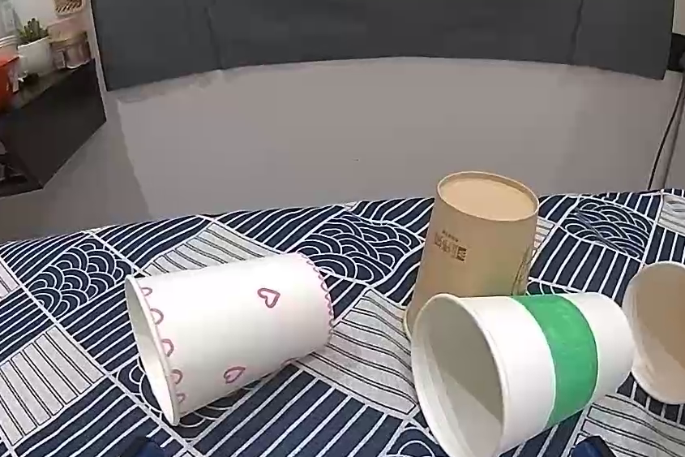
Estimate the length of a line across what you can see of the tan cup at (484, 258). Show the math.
True span: about 5.2 cm
Edge pixels: (425, 245), (528, 269)
Span in the image = sqrt((528 - 425)^2 + (269 - 245)^2) = 106 px
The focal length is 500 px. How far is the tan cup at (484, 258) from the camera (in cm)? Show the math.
Distance = focal length * true span / span in the image = 500 * 5.2 / 106 = 24.5 cm
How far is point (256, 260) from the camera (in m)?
0.24
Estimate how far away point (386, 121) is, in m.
0.93
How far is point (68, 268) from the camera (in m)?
0.34
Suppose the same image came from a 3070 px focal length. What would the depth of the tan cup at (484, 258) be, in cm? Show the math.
Distance = focal length * true span / span in the image = 3070 * 5.2 / 106 = 150.6 cm
